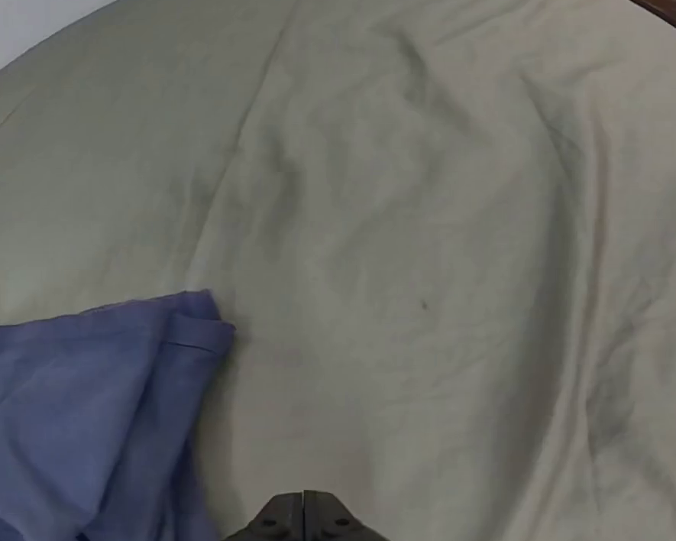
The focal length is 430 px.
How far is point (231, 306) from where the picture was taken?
226 mm

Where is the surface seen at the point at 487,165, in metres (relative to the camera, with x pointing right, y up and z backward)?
(0.091, 0.065, -0.252)

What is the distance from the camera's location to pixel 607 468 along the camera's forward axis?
14.5 cm

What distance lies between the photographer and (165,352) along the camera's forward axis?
0.643 feet

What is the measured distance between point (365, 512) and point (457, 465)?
0.042 m

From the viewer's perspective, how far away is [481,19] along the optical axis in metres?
0.372

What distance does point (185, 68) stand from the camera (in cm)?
42.5

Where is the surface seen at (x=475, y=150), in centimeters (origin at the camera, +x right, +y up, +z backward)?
(8.7, 7.6, -26.2)

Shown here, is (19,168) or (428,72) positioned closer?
(428,72)

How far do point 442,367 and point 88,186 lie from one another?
0.321 m

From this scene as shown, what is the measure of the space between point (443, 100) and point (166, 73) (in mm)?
312

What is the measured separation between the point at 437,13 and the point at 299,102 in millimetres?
197

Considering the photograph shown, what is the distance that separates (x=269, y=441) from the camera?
0.181m

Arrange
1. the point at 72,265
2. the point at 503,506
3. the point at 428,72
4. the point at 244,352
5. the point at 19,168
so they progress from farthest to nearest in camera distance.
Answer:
the point at 19,168 → the point at 428,72 → the point at 72,265 → the point at 244,352 → the point at 503,506

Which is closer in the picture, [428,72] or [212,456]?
[212,456]

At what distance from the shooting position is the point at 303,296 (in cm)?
22.1

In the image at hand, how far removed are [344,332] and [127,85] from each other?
0.423 m

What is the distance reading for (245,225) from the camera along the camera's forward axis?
258mm

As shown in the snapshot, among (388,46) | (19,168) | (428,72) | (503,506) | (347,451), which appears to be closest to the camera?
(503,506)

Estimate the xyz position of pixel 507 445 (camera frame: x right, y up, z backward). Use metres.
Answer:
(0.071, -0.070, -0.161)

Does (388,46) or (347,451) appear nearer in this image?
(347,451)

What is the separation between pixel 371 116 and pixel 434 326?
6.72 inches

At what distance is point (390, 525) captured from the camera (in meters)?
0.151
